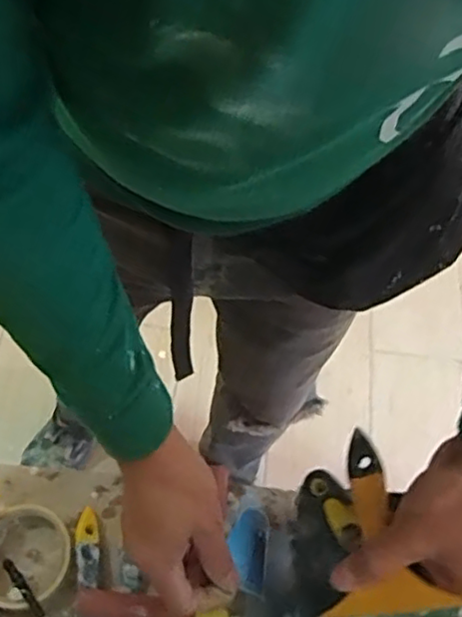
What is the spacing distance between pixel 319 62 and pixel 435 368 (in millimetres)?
1096

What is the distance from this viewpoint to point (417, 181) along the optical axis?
0.454 metres

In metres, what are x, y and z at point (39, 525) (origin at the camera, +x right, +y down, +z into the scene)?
(-0.174, 0.197, 0.545)

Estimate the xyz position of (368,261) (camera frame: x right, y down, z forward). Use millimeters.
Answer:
(106, -36, 502)

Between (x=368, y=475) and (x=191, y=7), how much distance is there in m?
0.353

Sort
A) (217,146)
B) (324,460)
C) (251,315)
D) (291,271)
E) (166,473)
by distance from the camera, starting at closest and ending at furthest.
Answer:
(217,146), (166,473), (291,271), (251,315), (324,460)

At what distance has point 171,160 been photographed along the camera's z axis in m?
0.344

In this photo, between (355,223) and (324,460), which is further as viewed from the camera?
(324,460)

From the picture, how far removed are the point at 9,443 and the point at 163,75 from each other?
1.028 meters

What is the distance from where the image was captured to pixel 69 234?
37.1cm

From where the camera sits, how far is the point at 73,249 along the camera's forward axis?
375mm

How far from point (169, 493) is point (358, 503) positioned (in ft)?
0.455

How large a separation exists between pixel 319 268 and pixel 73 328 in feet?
0.712

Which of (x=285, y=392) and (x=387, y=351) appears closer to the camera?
(x=285, y=392)

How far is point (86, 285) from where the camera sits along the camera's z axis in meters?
0.382

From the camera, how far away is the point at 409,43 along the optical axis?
25.3 cm

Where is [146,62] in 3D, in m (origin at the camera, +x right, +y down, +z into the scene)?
(-0.037, -0.105, 0.274)

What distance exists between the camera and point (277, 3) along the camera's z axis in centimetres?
22.6

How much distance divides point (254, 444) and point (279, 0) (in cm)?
81.4

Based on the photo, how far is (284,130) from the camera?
0.302 metres

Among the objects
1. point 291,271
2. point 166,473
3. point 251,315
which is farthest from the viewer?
point 251,315

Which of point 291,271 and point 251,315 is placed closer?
point 291,271

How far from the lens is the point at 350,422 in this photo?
124.6 cm
